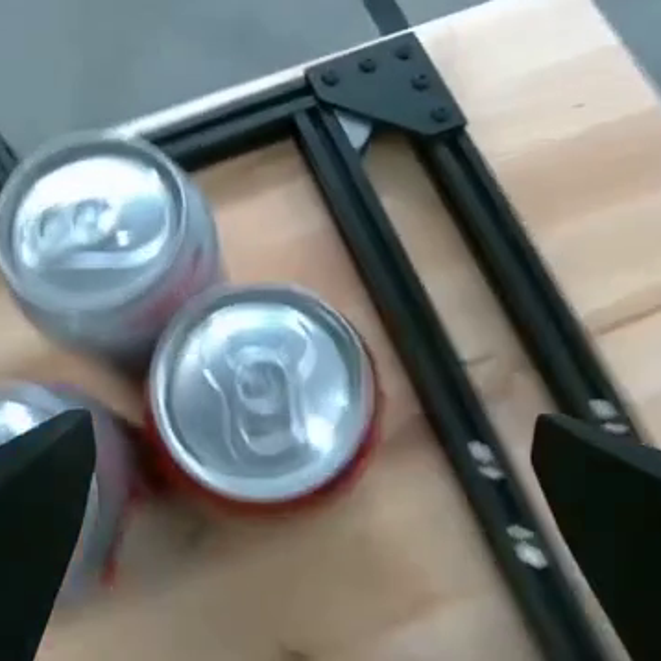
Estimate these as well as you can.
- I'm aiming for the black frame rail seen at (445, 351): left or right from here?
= right
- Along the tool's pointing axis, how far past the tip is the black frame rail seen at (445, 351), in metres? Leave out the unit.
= 0.14
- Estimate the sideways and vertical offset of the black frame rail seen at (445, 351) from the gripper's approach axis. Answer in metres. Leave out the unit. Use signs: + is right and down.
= 0.06, 0.04
